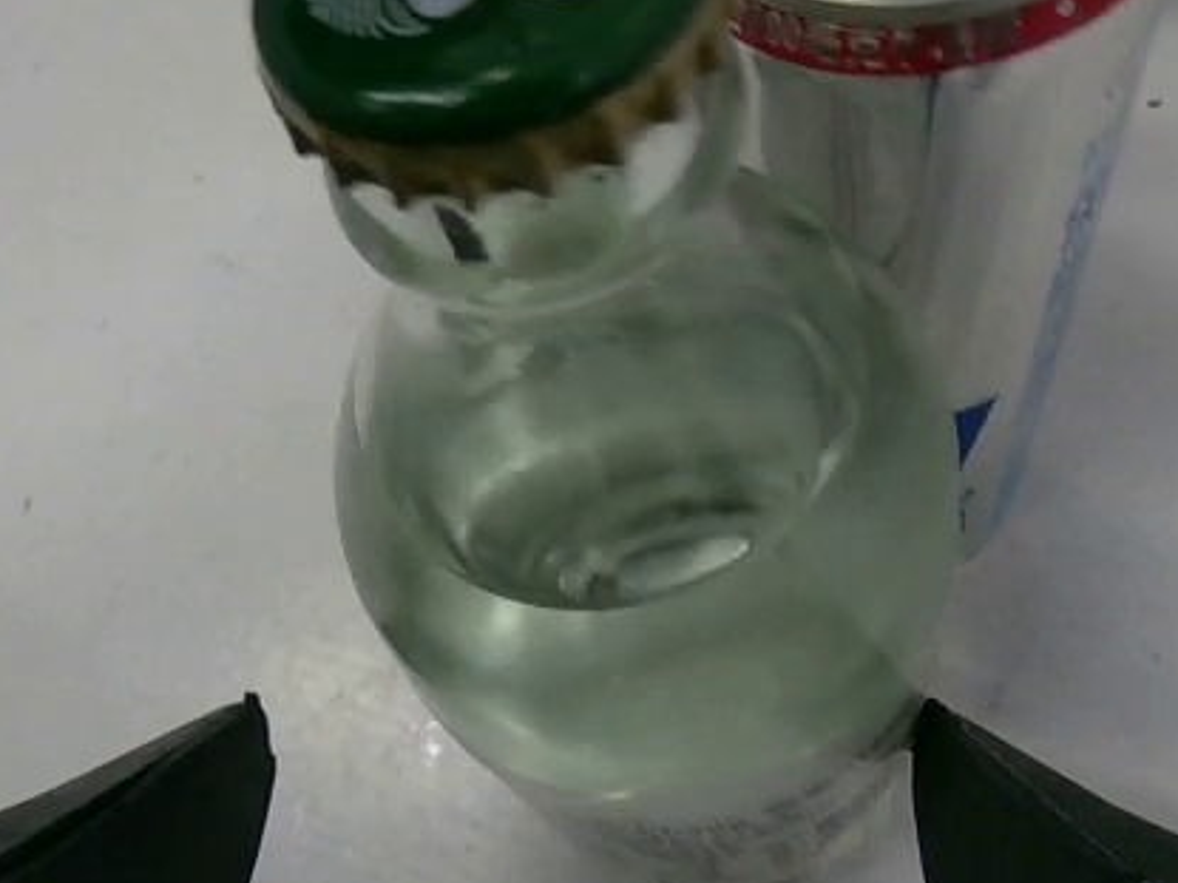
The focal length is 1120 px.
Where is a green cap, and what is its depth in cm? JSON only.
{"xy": [404, 38], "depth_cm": 5.9}
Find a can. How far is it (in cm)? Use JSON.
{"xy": [946, 69], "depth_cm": 10.5}
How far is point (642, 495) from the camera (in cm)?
9.4
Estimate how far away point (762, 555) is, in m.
0.10
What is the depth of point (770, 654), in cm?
10.2
